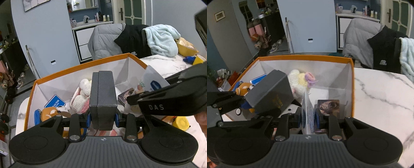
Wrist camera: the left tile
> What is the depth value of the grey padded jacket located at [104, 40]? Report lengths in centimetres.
73.2 cm
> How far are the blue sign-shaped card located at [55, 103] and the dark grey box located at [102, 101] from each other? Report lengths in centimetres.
15.6 cm
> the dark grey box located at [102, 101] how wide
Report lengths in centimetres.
3.1 cm
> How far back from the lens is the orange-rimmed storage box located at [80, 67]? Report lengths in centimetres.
25.5 cm
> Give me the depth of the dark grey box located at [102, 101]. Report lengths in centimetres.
10.9 cm
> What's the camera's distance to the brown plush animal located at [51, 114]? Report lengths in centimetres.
13.5 cm
